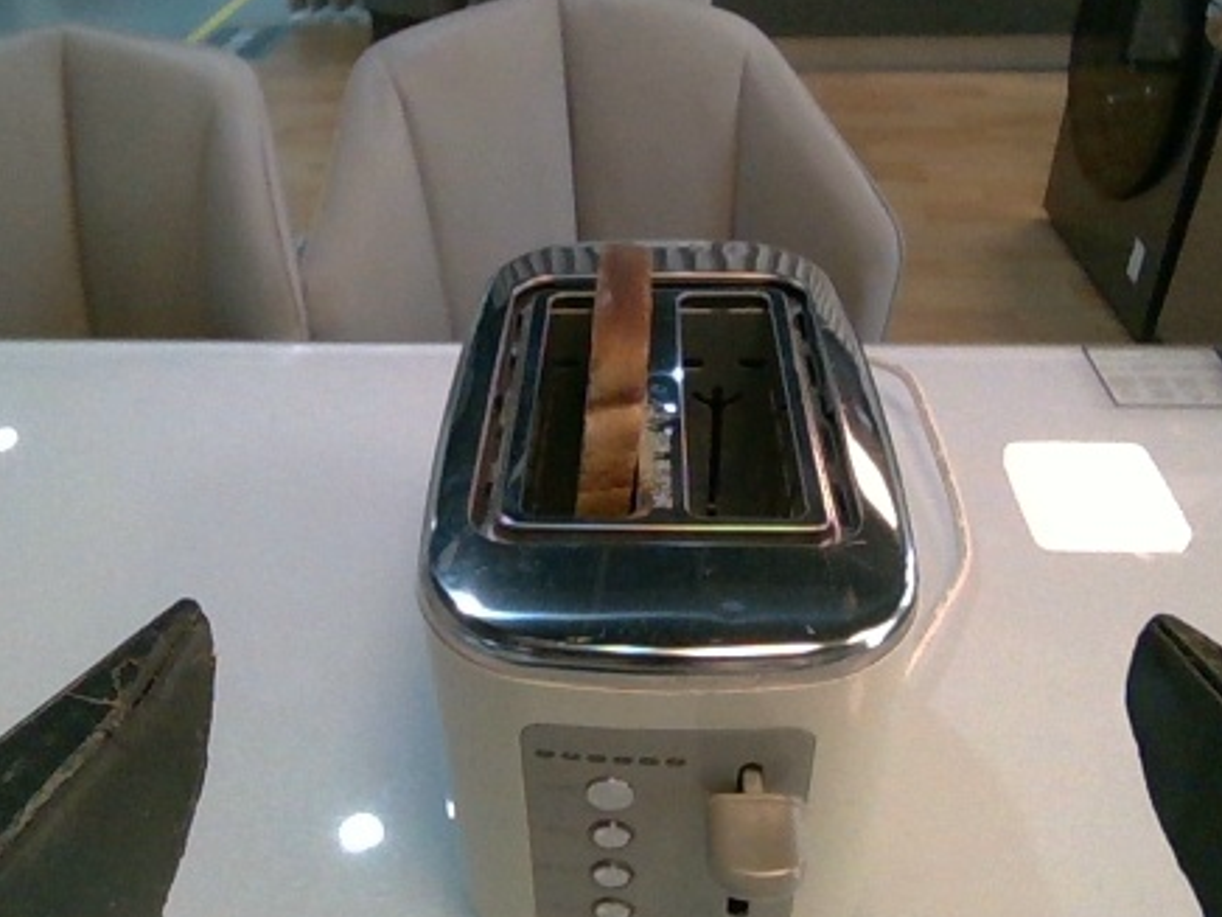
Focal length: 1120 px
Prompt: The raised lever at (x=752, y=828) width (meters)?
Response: 0.025 m

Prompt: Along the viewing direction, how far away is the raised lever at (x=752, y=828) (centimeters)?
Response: 32.8 cm

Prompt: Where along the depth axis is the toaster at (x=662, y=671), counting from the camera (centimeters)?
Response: 30.4 cm

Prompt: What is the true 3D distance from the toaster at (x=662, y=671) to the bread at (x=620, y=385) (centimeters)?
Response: 10.0 cm

